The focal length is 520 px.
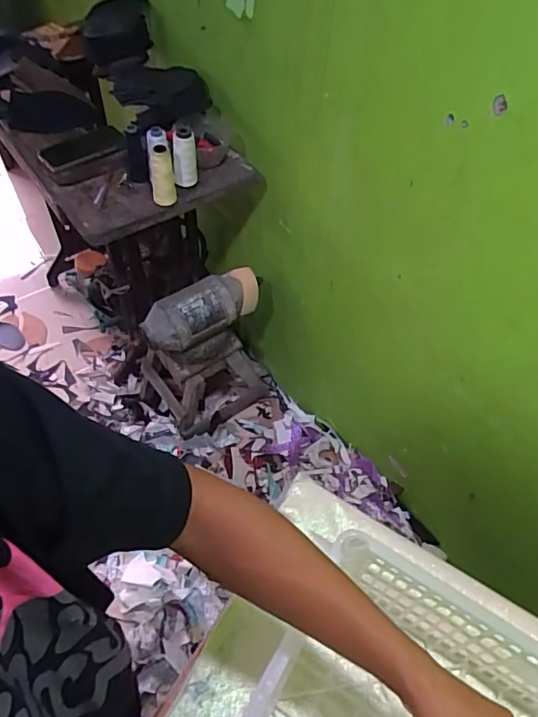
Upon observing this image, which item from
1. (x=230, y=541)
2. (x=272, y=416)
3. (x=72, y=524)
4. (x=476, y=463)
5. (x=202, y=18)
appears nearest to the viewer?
(x=72, y=524)

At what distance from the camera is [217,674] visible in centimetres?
55.6

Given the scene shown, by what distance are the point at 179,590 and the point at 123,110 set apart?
1134mm

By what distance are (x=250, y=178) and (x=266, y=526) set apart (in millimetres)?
883

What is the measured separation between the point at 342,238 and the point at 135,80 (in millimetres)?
633

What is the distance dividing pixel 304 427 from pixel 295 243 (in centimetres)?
53.1

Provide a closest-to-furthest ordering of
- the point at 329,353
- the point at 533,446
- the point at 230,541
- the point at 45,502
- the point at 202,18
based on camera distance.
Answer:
the point at 45,502, the point at 230,541, the point at 533,446, the point at 202,18, the point at 329,353

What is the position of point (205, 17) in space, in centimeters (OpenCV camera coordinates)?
(-13.8, -73.9, 111.6)

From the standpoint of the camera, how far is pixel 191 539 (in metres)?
0.387

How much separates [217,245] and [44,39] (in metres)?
0.700

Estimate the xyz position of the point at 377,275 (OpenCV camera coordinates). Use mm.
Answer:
(229, -174, 1085)

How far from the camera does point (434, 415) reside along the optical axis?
1.041 meters

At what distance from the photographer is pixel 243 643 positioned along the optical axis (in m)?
0.581

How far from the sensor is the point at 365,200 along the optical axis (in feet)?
3.356

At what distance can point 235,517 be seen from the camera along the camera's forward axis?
1.285ft

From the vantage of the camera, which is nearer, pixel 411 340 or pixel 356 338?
pixel 411 340

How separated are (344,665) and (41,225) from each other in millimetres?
2203

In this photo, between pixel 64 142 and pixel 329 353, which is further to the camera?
pixel 329 353

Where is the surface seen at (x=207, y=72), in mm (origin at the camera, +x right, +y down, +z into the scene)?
(-145, -676, 1219)

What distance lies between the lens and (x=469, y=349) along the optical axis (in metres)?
0.875

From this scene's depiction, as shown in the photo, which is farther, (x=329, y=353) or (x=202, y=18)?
(x=329, y=353)

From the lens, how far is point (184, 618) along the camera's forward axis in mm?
1189

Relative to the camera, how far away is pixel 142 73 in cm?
123.3
